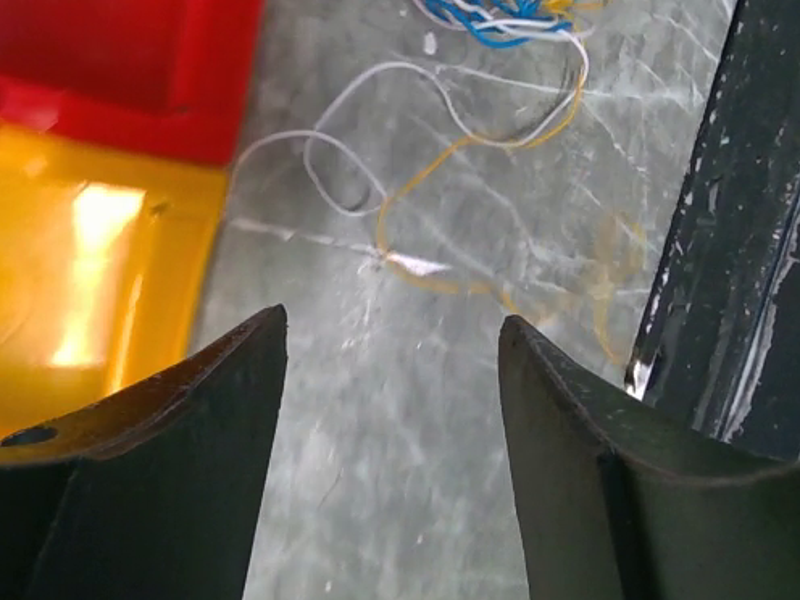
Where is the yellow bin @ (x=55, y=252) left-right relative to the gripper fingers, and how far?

12.3 cm left, roughly.

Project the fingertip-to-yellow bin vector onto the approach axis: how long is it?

The yellow bin is 5.8 cm ahead.

